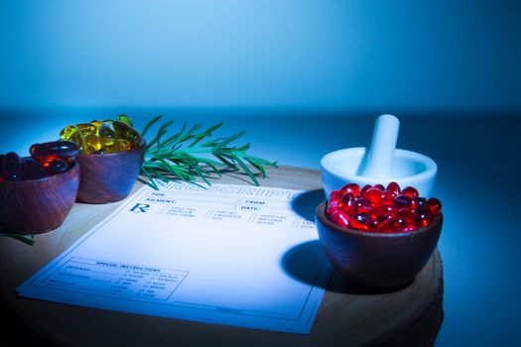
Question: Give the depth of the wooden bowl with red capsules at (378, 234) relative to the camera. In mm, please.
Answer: Estimated at 425 mm.

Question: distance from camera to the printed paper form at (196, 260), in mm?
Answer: 482 mm or so.

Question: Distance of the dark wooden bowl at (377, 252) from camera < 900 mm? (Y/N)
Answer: Y

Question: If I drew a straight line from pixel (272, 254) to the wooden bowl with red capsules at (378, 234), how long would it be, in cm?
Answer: Somewhere around 8.0 cm.

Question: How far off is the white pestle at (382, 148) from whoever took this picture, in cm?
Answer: Around 53.4 cm.

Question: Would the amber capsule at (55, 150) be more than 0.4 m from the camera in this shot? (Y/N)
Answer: Y

